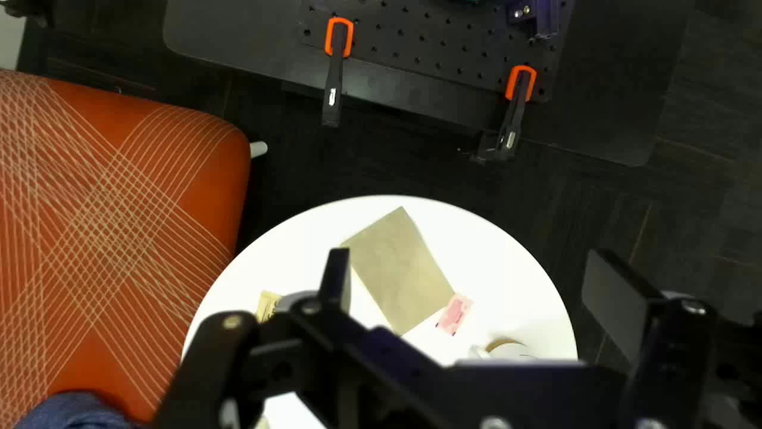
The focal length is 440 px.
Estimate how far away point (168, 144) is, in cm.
84.9
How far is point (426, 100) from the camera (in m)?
0.518
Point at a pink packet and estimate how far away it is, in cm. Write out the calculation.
Location: (459, 307)
Edge pixels: (444, 330), (465, 297)
Apparent size = sqrt((465 - 444)^2 + (330 - 297)^2) = 39 px
Actual size ≈ 5.9 cm
Distance from the camera = focal length * actual size / apparent size = 440 * 5.9 / 39 = 66.6 cm
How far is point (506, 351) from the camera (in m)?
0.612
